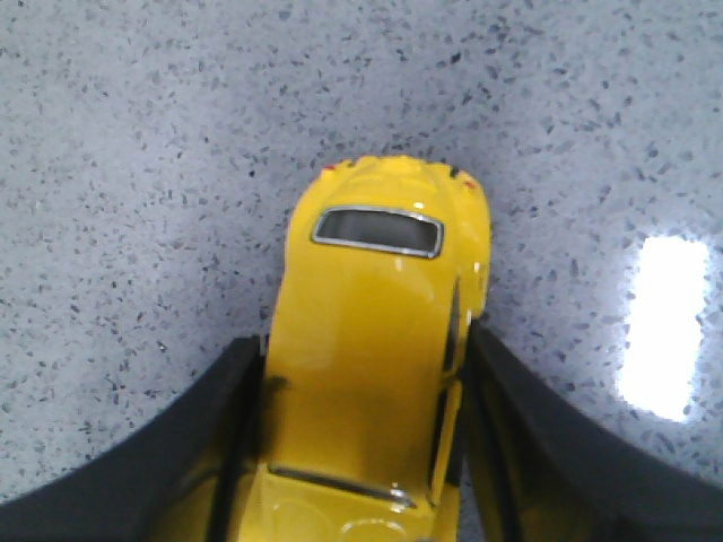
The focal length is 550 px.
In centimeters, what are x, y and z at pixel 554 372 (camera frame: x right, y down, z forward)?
(4.5, 2.9, 13.0)

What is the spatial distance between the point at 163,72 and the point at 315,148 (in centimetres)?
5.5

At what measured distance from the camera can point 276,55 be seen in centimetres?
15.6

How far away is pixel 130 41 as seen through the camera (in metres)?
0.169

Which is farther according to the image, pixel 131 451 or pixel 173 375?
pixel 173 375

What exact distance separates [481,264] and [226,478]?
0.065 meters

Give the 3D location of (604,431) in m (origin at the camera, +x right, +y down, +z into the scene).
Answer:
(0.035, 0.026, 0.080)

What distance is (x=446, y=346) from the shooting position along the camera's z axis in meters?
0.106

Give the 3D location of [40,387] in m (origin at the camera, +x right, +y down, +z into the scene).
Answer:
(-0.096, 0.042, 0.167)

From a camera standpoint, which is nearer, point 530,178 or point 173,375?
point 530,178

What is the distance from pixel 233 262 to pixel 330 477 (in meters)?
0.070

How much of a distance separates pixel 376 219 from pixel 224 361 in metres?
0.040

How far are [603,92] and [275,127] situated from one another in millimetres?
84

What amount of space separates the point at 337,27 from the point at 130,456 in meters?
0.119

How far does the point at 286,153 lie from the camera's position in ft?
0.500

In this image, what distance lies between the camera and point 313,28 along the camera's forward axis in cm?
15.3

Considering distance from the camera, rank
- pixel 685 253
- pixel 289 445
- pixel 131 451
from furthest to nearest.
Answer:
1. pixel 685 253
2. pixel 289 445
3. pixel 131 451

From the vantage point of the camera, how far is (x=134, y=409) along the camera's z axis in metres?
0.158

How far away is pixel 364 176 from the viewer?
0.121 metres

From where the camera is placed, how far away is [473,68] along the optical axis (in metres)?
0.141

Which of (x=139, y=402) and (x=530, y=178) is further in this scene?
(x=139, y=402)

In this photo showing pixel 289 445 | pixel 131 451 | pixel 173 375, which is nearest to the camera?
pixel 131 451

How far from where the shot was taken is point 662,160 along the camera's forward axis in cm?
12.8
